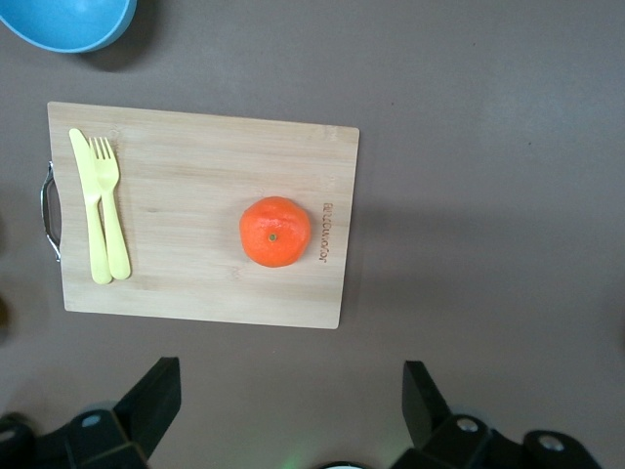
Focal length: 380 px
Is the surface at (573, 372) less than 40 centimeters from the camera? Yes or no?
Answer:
no
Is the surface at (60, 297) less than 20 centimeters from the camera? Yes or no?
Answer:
no
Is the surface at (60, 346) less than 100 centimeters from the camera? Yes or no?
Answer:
yes
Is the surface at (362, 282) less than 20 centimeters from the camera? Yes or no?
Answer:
no
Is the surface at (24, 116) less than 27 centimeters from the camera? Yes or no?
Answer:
no
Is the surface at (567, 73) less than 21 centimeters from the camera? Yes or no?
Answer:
no
